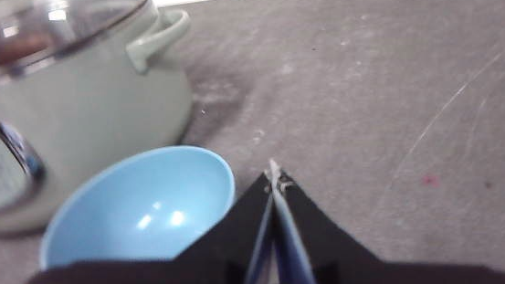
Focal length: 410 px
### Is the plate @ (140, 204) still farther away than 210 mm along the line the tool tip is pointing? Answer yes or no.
No

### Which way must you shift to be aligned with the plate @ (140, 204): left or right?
Left

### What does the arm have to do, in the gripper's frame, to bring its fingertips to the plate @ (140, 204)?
99 mm left / 107 mm down / 141 mm forward

